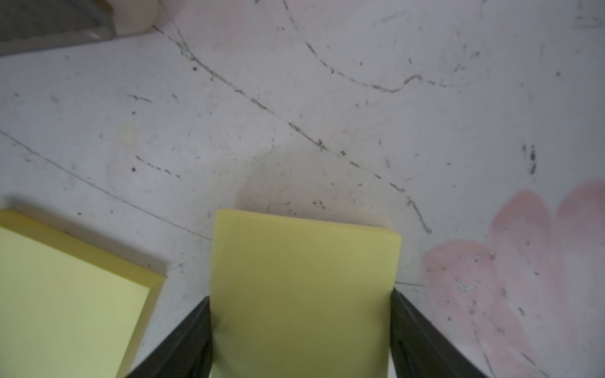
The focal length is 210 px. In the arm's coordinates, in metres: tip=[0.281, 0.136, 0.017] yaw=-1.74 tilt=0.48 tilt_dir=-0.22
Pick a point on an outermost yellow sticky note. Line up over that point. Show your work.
Outermost yellow sticky note: pixel (303, 276)
Going straight down, the gripper lands at: (300, 306)
Gap right in the image: about 0.000 m
Gap up in the image: about 0.017 m
Image right, in the arm's axes = (cos(yaw), sin(yaw)) = (cos(-1.74), sin(-1.74)) = (-0.168, -0.986)
Image up, in the arm's axes = (-sin(yaw), cos(yaw)) = (0.986, -0.168)
Move = gap right * image right + gap up * image up = 0.000 * (-0.168, -0.986) + 0.017 * (0.986, -0.168) = (0.017, -0.003) m
Goal = tip + move = (0.281, 0.136) + (0.017, -0.003) = (0.298, 0.133) m
Length of the move = sqrt(0.017^2 + (-0.003)^2) = 0.017 m
Lined up before moving (within 0.02 m)? 0.017 < 0.02, so yes
